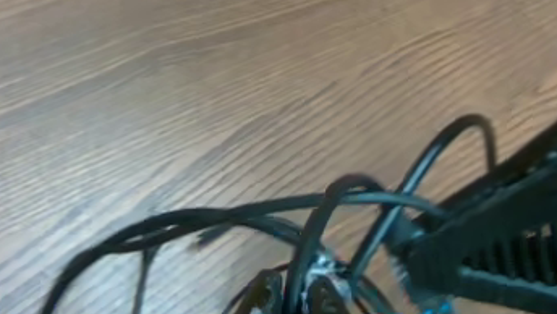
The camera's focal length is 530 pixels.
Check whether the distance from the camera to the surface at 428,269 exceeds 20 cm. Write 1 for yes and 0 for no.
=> 0
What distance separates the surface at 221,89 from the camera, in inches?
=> 19.3 in
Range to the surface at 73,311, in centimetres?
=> 38.7 cm
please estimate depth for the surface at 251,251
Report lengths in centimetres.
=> 44.2 cm
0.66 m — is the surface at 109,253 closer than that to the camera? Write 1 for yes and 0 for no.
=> 1
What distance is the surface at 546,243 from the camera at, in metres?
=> 0.157 m
